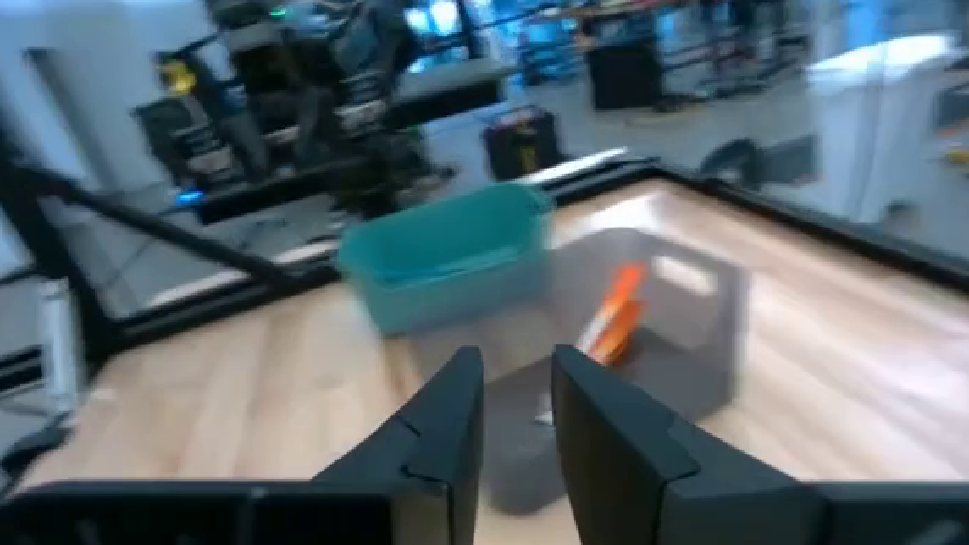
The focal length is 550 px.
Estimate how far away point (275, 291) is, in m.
0.679
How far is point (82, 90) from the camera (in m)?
4.294
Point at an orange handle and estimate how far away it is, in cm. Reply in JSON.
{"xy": [619, 322], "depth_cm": 40.3}
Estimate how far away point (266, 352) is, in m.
0.572
